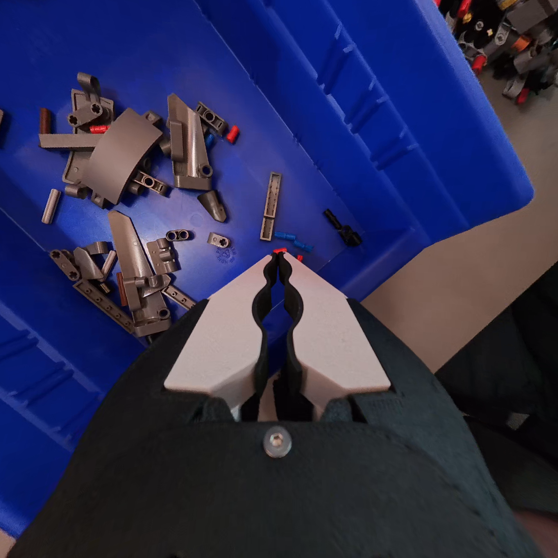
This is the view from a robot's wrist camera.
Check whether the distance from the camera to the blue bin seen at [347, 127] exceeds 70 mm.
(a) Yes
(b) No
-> (a) Yes
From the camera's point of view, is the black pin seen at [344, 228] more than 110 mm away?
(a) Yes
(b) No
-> (a) Yes
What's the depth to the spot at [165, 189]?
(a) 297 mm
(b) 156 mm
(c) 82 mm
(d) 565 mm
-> (b) 156 mm
